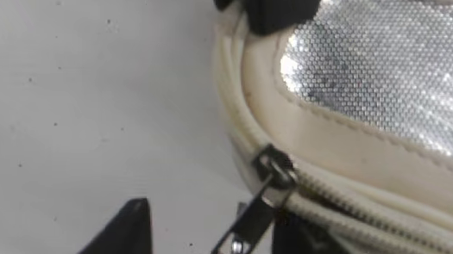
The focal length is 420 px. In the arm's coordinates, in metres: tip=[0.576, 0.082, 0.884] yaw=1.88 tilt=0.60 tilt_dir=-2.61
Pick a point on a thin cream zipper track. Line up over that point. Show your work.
Thin cream zipper track: at (404, 236)
Where the gripper would land: (239, 224)
Gap right in the image ≈ 0.045 m
Gap up in the image ≈ 0.003 m
Image right, in the arm's axes = (cos(yaw), sin(yaw)) = (cos(1.88), sin(1.88)) = (-0.304, 0.953)
Image up, in the arm's axes = (-sin(yaw), cos(yaw)) = (-0.953, -0.304)
Move = gap right × image right + gap up × image up = 0.045 × (-0.304, 0.953) + 0.003 × (-0.953, -0.304) = (-0.017, 0.042) m
Goal = tip + move = (0.576, 0.082) + (-0.017, 0.042) = (0.559, 0.124) m
Length of the move = √((-0.017)² + 0.042²) = 0.045 m
Lined up to begin with (within 0.02 m)? 0.045 ≥ 0.02, so no
